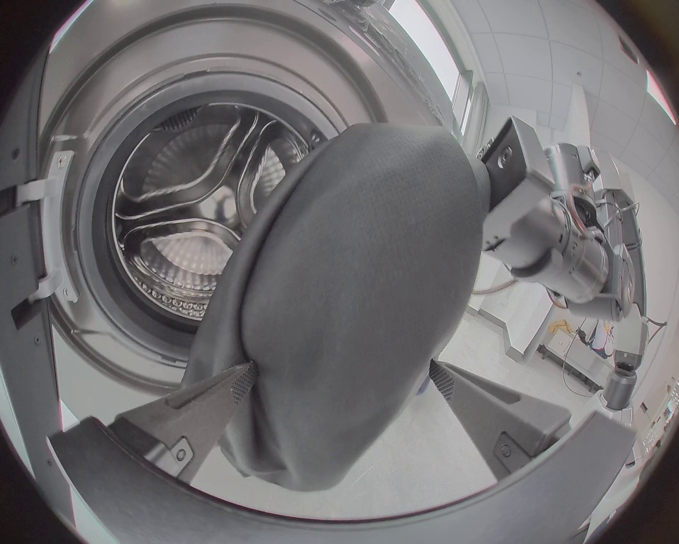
estimated depth of pixel (221,175) (centimeters): 32.6
pixel (265,192) camera range (centimeters): 42.5
depth order pixel (479,367) vs pixel (176,239) - farther: pixel (479,367)
nearer of pixel (479,143) and pixel (359,103): pixel (359,103)
pixel (474,347) depth (centimeters): 117.7
Distance (pixel (221,175), pixel (479,143)) (centimeters): 269.9
range pixel (265,192) to pixel (176,239) (centimeters): 24.2
